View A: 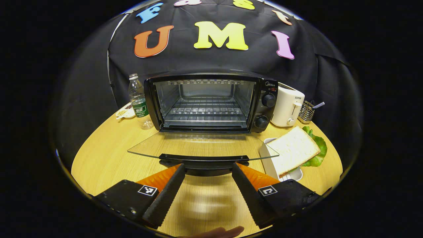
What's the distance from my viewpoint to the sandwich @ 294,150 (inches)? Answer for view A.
around 6.7 inches

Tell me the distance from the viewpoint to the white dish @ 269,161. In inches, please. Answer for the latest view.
around 6.9 inches

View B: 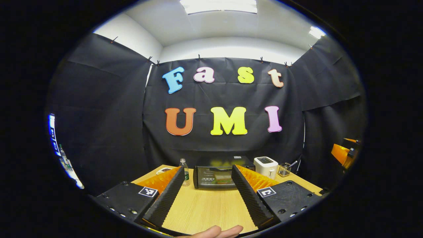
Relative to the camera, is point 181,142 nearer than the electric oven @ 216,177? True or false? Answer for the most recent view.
false

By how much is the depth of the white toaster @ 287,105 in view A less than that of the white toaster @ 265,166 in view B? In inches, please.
8.6 inches

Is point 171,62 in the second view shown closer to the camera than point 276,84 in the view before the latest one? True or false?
false

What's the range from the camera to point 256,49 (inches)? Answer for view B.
around 40.7 inches

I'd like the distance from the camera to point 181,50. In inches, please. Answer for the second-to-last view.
around 19.0 inches

